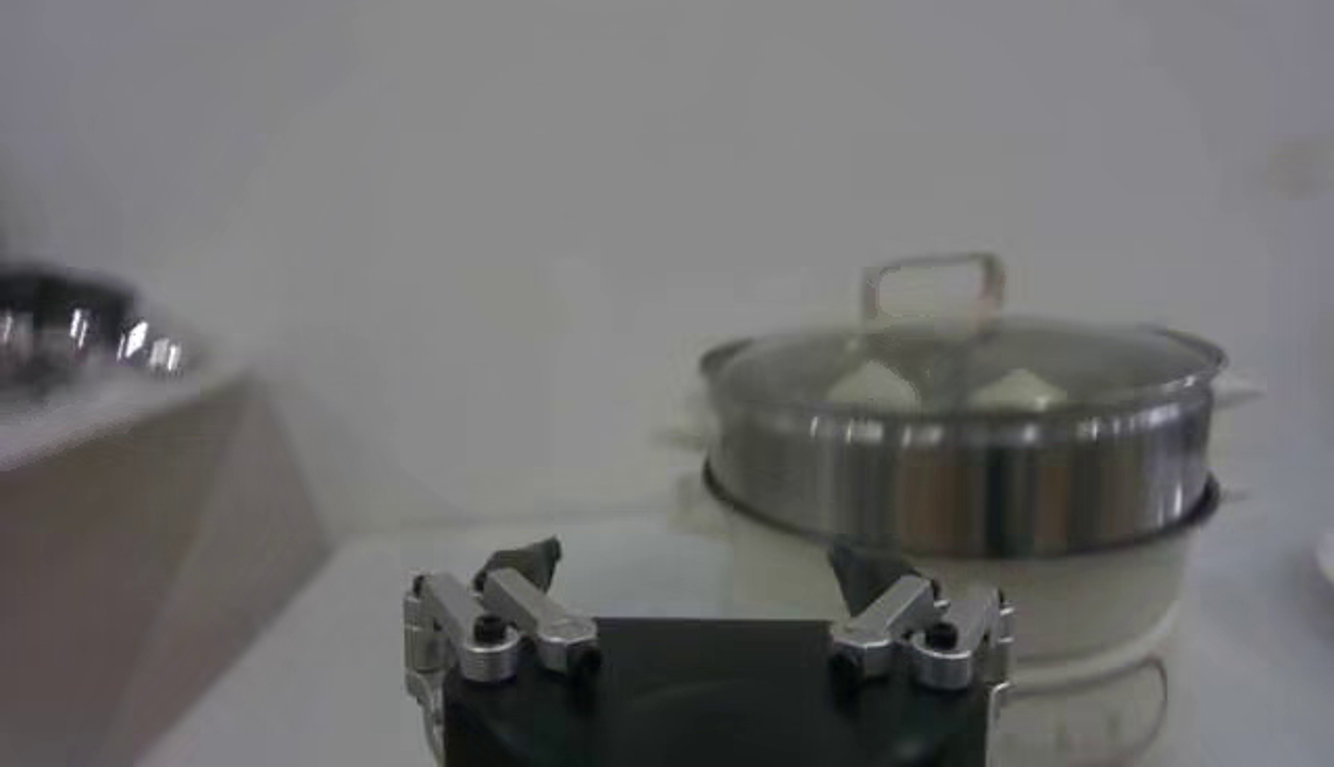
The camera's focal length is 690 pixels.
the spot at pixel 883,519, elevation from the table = 183 millimeters
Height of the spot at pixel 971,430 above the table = 227 millimeters
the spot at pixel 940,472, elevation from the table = 208 millimeters
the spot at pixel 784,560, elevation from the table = 144 millimeters
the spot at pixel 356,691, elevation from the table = 0 millimeters
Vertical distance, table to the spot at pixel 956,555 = 169 millimeters
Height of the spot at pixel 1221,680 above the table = 0 millimeters
